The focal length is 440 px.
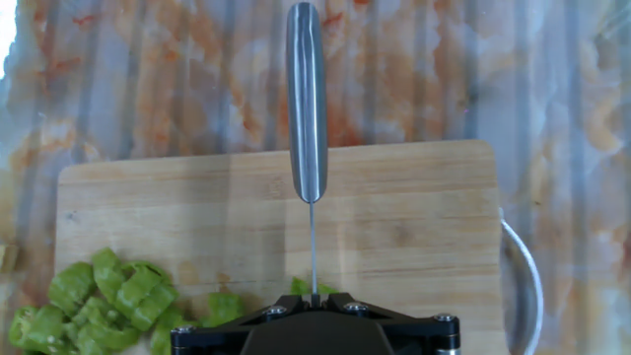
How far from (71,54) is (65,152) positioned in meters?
0.088

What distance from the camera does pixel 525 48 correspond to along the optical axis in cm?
36.0

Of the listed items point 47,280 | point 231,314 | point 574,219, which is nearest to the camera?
point 231,314

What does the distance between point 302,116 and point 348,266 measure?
18.2 cm

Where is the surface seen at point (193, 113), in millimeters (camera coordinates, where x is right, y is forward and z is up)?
(-105, 374, 59)

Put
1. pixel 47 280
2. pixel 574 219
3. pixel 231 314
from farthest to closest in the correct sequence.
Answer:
pixel 47 280, pixel 574 219, pixel 231 314

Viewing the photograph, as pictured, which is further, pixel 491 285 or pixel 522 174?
pixel 522 174

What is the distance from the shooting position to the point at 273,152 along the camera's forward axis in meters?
0.346

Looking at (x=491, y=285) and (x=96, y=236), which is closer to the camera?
(x=491, y=285)

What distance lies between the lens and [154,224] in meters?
0.343

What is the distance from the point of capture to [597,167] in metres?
0.341

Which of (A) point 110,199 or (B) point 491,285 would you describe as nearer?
(B) point 491,285

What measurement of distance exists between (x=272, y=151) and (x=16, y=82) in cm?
24.2

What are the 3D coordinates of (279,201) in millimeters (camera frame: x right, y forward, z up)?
(-30, 338, -13)

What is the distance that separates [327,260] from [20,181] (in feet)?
0.881

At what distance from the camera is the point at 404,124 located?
358mm

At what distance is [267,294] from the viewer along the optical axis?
12.95 inches

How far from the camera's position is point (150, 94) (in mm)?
379

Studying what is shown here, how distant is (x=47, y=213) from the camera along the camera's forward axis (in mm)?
369

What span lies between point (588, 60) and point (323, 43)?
211 millimetres

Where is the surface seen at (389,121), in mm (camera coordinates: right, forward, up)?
(57, 360, 50)

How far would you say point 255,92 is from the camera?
372 mm

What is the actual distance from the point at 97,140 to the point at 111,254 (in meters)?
0.104
